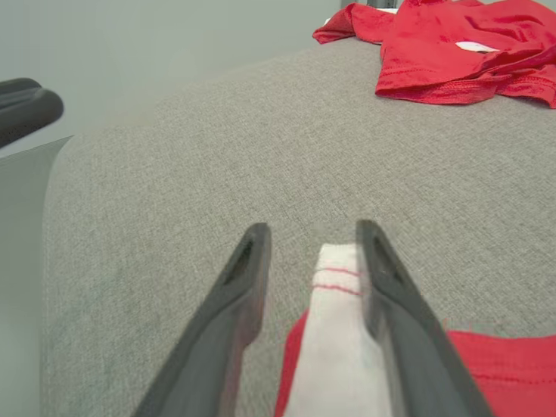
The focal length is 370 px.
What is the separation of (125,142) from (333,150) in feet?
0.609

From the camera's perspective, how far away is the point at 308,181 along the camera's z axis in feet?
0.808

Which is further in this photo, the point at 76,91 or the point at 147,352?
the point at 76,91

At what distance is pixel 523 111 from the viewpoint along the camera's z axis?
266 mm

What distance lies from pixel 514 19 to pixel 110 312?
474 mm

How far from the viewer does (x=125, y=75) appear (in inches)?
33.52

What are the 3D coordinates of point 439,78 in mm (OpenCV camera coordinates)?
(127, -102, 284)

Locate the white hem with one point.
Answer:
(337, 356)

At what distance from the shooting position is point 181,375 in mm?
69

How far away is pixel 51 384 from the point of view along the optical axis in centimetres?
20.1

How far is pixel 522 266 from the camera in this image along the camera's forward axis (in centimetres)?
17.5

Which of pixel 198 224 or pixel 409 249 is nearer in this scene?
pixel 409 249

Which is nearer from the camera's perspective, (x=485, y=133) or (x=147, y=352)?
(x=147, y=352)

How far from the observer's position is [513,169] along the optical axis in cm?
22.2

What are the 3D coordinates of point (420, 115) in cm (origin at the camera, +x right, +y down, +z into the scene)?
(11.0, -7.1, 27.8)

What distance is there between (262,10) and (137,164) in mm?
726

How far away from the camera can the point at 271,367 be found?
168 millimetres

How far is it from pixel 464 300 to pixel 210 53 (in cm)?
87.0
